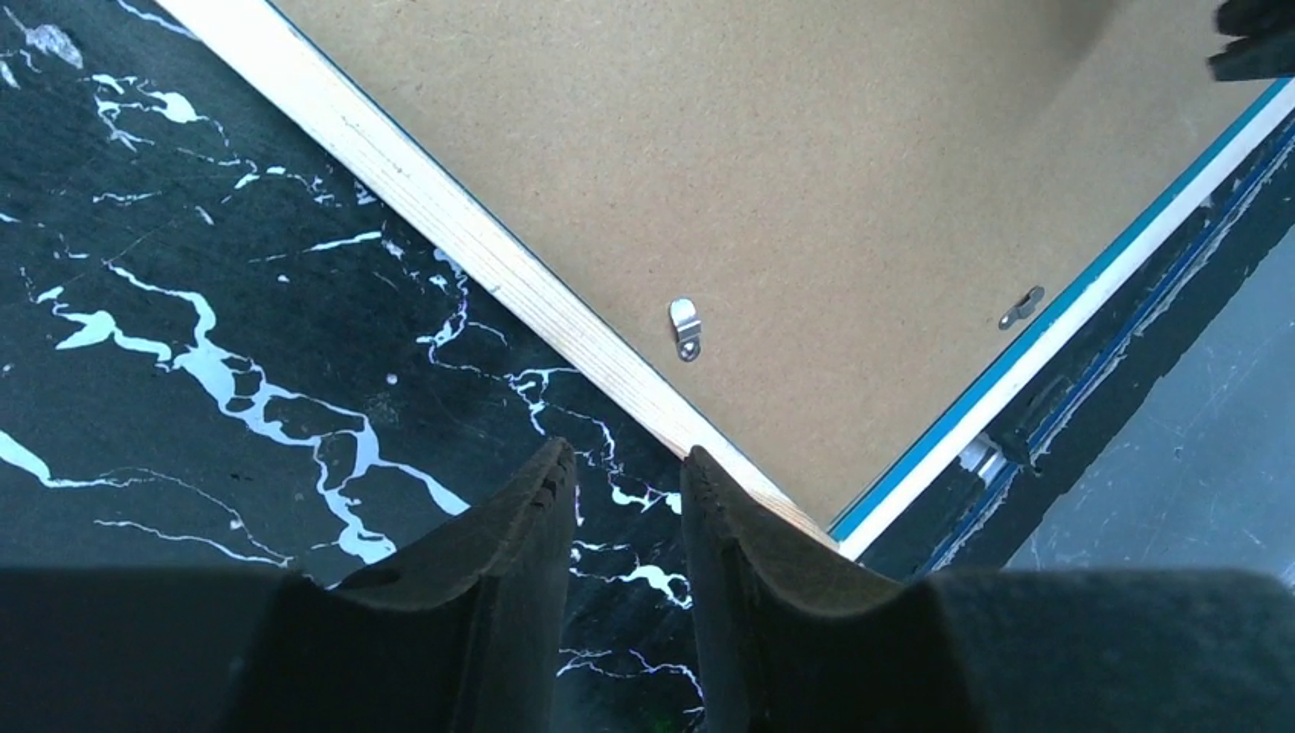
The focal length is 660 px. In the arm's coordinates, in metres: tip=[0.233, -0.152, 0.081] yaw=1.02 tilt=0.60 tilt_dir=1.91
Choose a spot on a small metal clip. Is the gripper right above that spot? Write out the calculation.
Small metal clip: pixel (686, 319)
Where the gripper would land: (543, 349)
Offset right in the image ≈ 0.042 m
Offset up in the image ≈ 0.007 m
Image right, in the arm's axes = (cos(yaw), sin(yaw)) = (cos(1.02), sin(1.02)) = (0.523, 0.852)
Image up, in the arm's axes = (-sin(yaw), cos(yaw)) = (-0.852, 0.523)
Move = offset right × image right + offset up × image up = 0.042 × (0.523, 0.852) + 0.007 × (-0.852, 0.523) = (0.016, 0.039) m
Target = tip + move = (0.233, -0.152) + (0.016, 0.039) = (0.249, -0.113) m
Distance to move = √(0.016² + 0.039²) = 0.042 m
Lined up (within 0.02 m)? 0.042 ≥ 0.02, so no
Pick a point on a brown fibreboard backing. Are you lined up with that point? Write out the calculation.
Brown fibreboard backing: pixel (839, 167)
Where the gripper would land: (543, 349)
Offset right in the image ≈ 0.094 m
Offset up in the image ≈ 0.052 m
Image right, in the arm's axes = (cos(yaw), sin(yaw)) = (cos(1.02), sin(1.02)) = (0.523, 0.852)
Image up, in the arm's axes = (-sin(yaw), cos(yaw)) = (-0.852, 0.523)
Move = offset right × image right + offset up × image up = 0.094 × (0.523, 0.852) + 0.052 × (-0.852, 0.523) = (0.005, 0.107) m
Target = tip + move = (0.233, -0.152) + (0.005, 0.107) = (0.238, -0.045) m
Distance to move = √(0.005² + 0.107²) = 0.107 m
Lined up (within 0.02 m)? 0.107 ≥ 0.02, so no
